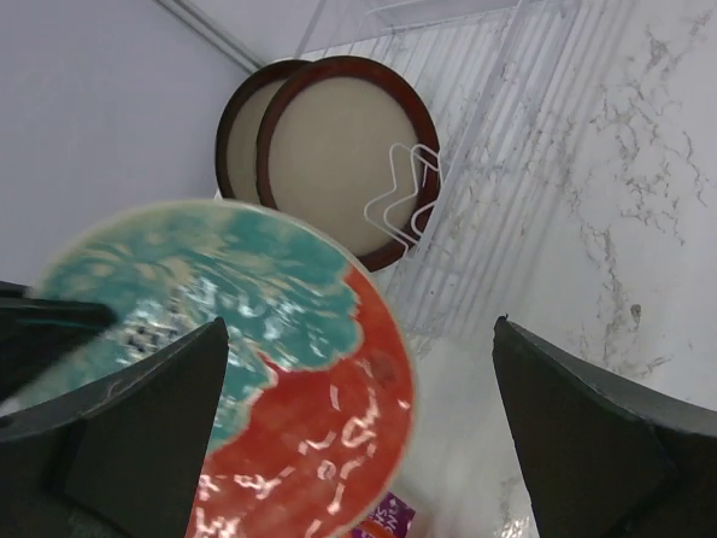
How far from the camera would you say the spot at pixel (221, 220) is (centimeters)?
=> 23 centimeters.
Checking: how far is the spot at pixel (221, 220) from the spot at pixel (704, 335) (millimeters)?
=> 328 millimeters.
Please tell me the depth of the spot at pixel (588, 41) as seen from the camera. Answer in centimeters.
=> 46 centimeters.
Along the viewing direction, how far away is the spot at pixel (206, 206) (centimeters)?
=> 23 centimeters.
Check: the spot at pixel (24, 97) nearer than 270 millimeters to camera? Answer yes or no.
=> No.
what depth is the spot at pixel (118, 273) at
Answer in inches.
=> 9 inches.
